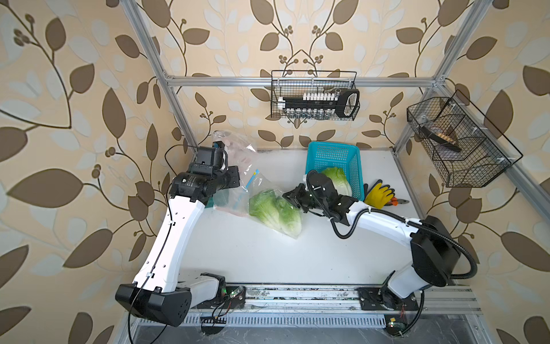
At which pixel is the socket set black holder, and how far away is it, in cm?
(345, 103), 85.3 cm
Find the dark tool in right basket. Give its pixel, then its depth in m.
(446, 140), 0.756 m
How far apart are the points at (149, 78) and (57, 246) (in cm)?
66.8
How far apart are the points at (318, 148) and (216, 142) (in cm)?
62.6
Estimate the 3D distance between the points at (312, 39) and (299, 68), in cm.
11.8
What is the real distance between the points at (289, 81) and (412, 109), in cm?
52.4
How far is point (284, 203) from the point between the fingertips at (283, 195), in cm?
3.7
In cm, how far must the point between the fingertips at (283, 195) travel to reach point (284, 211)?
6.2
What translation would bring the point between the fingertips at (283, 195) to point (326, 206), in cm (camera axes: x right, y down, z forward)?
13.3, 1.5, -17.4
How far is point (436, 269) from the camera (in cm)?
43.4
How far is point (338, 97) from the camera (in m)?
0.832
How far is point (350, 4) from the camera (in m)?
0.737
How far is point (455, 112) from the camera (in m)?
0.802
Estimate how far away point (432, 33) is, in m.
0.801
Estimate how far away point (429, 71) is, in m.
0.908
